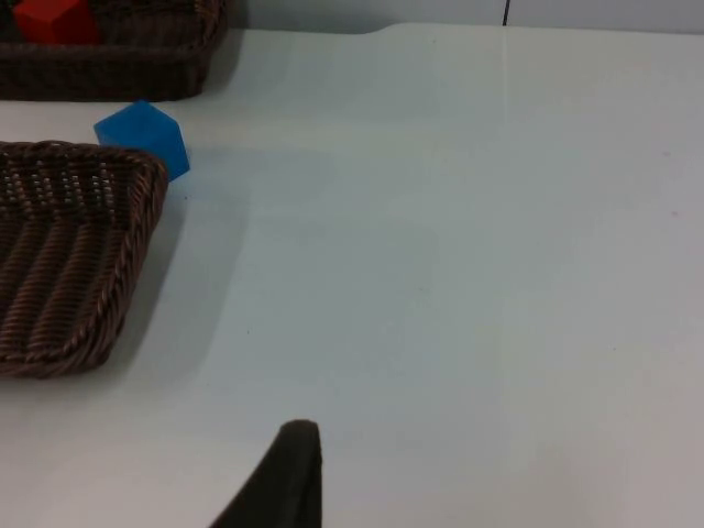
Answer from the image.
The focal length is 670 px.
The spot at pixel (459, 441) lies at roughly 41.6 centimeters from the camera.
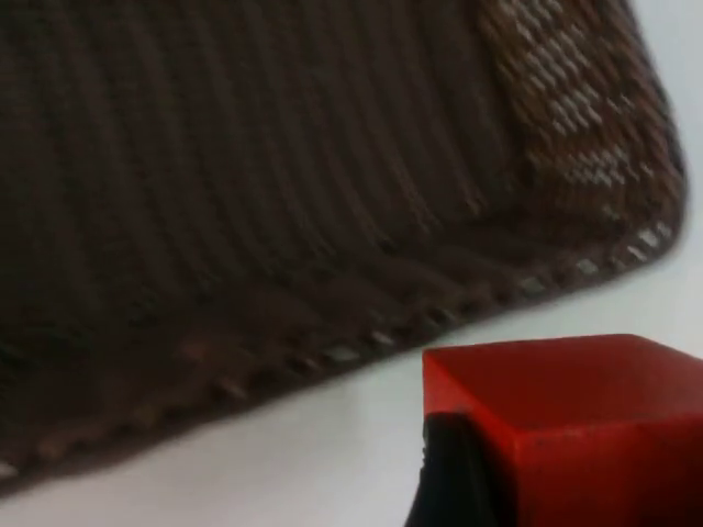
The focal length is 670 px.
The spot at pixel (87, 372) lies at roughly 20.6 centimeters from the camera.
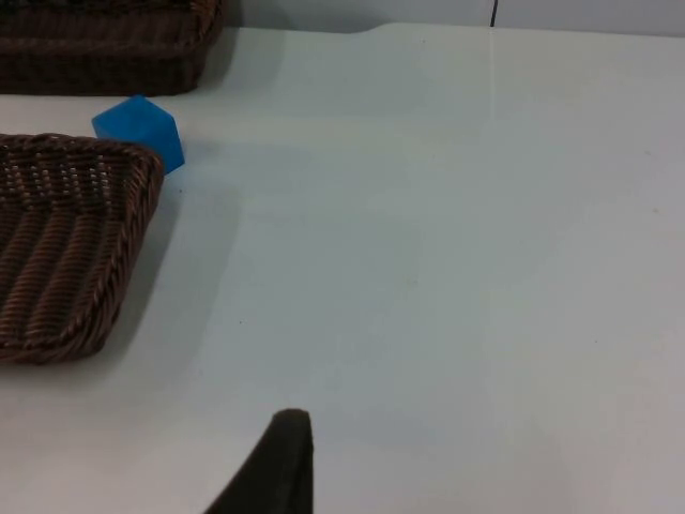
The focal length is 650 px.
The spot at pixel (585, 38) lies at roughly 70.8 centimeters from the camera.
